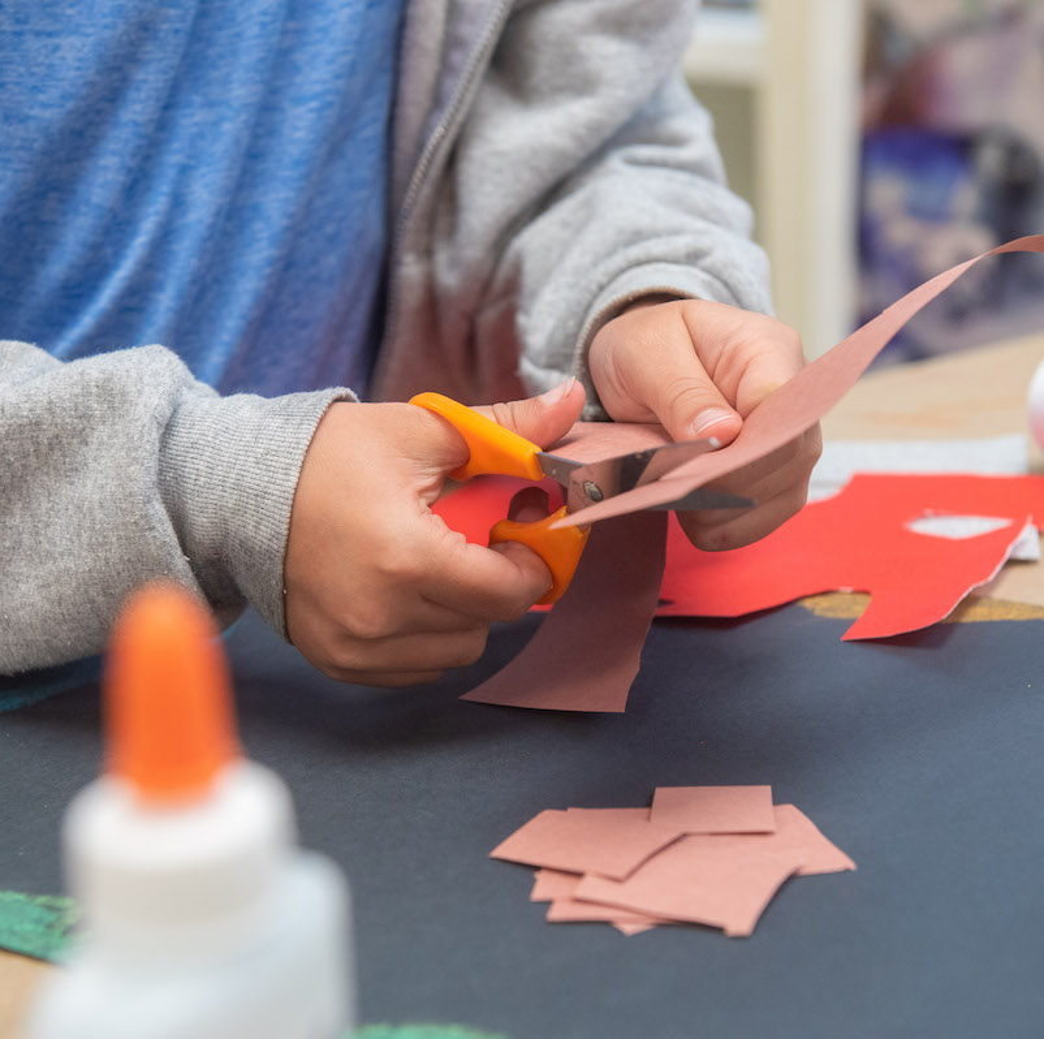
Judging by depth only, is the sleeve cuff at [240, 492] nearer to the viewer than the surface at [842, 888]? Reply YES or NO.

NO.

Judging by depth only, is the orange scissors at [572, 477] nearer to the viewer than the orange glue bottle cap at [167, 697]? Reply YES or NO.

NO.

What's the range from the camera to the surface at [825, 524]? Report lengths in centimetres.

58.9

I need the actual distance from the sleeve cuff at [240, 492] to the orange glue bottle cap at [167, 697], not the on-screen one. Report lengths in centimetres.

19.9

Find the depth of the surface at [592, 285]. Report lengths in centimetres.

61.1

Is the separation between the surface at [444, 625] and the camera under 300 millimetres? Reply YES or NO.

NO.

